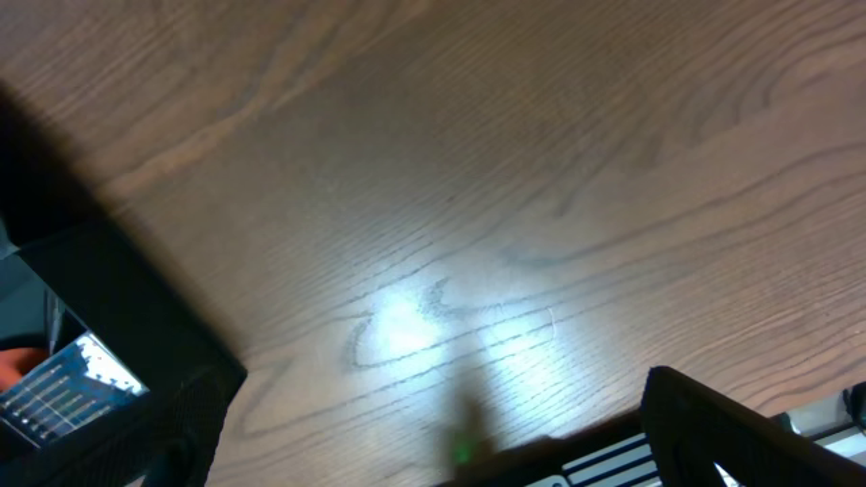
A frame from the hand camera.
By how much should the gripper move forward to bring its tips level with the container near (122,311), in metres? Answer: 0.199
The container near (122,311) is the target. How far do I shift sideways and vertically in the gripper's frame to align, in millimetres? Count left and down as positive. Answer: 229, 110
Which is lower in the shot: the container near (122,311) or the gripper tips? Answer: the gripper tips
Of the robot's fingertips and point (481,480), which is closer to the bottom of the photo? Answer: point (481,480)
